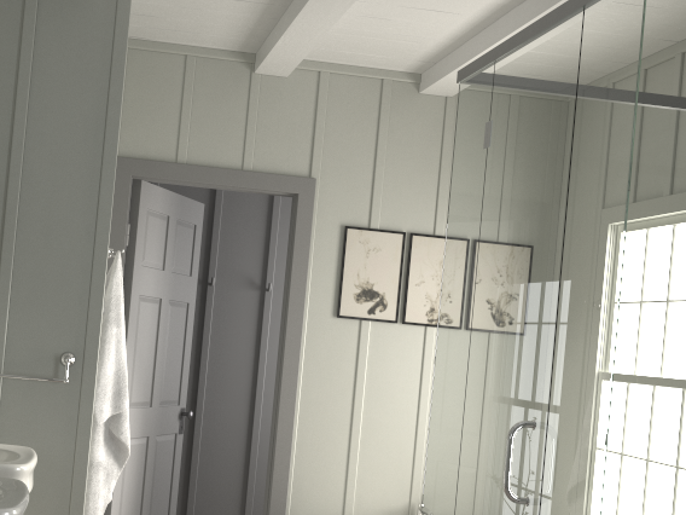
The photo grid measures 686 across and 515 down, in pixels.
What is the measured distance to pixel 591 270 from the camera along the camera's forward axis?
2756 millimetres

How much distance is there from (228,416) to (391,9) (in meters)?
2.95

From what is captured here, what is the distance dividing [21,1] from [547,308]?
7.90 ft

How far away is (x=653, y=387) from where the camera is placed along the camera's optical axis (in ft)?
8.59

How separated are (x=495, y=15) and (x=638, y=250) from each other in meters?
2.20

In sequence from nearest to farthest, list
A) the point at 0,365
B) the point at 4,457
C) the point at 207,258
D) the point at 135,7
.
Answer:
the point at 4,457, the point at 0,365, the point at 135,7, the point at 207,258

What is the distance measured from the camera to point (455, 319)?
3.60 m

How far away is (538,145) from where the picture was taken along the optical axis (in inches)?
124

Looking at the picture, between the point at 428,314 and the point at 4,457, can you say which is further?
the point at 428,314

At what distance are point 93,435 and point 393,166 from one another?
2169 mm

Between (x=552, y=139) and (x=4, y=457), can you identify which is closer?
(x=552, y=139)

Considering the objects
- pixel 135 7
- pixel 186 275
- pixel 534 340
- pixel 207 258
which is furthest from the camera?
pixel 207 258

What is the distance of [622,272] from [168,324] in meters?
3.42

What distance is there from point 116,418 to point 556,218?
210 cm

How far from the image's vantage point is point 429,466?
3.68 m

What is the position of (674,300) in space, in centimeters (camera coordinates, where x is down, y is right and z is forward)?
(10, 77, 264)

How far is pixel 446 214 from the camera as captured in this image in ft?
18.3

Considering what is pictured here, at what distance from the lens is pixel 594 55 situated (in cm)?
288

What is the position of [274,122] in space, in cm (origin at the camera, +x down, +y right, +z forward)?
(-67, -34, 538)

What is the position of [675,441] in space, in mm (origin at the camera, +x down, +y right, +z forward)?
(435, 771, 2625)

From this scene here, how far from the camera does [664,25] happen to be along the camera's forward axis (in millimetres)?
2676

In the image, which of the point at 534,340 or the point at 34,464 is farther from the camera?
the point at 34,464

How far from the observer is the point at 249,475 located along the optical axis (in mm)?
6537
